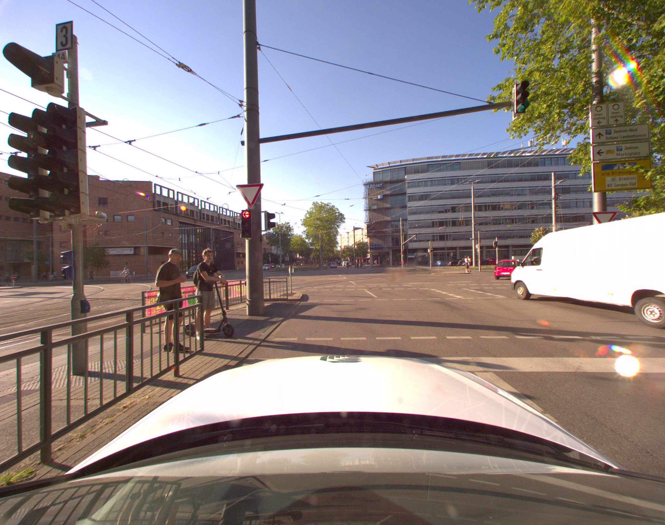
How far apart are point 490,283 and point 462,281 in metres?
1.91

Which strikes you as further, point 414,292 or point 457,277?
point 457,277

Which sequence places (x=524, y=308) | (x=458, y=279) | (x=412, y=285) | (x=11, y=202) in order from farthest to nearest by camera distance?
(x=11, y=202) → (x=458, y=279) → (x=412, y=285) → (x=524, y=308)

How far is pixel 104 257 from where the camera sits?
155 feet

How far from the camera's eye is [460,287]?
13981mm

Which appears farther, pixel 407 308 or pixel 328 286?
pixel 328 286

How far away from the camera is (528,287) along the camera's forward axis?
9348 millimetres

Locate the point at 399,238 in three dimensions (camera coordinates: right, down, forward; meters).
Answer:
(15.69, -5.50, 62.25)

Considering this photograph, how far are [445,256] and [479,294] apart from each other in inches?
2056

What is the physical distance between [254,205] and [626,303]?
10.1 m

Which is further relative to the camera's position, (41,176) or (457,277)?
(457,277)

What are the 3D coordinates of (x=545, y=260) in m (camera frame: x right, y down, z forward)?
(7.07, -0.02, 8.43)

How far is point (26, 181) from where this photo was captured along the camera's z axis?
10.5 ft

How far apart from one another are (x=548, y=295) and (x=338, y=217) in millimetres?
65125

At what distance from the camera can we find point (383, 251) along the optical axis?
63.4m

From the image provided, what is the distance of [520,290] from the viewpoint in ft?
32.0

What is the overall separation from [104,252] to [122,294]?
43994mm

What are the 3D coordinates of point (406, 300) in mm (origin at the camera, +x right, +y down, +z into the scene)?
(2752, 1549, 9892)

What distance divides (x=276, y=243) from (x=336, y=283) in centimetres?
5433

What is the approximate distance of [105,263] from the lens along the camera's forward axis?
46.7 metres

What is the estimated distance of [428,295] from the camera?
11.0 meters

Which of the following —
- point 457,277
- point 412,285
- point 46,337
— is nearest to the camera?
point 46,337

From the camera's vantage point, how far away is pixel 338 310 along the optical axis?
8.01 m
